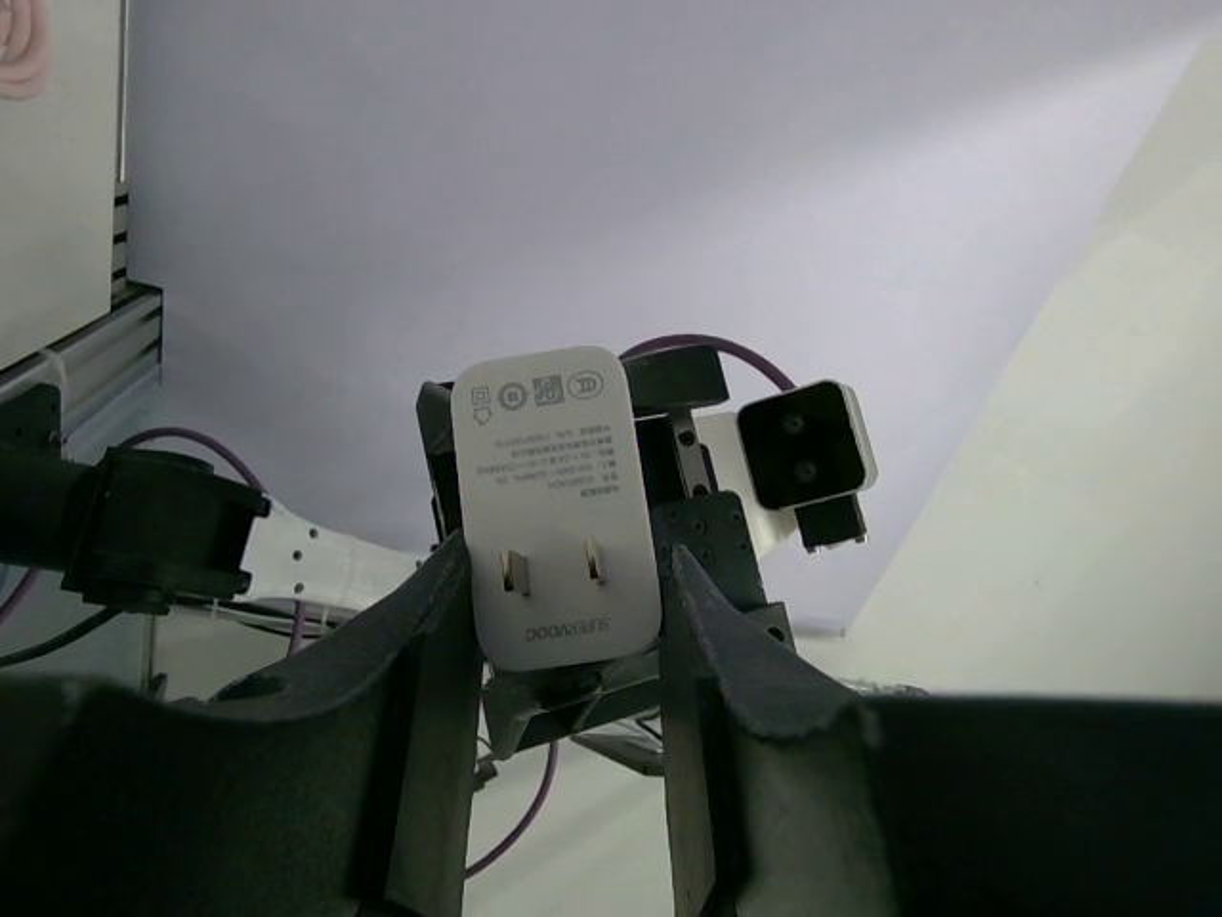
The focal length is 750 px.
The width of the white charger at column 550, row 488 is 3.2 centimetres.
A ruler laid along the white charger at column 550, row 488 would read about 5.4 centimetres.
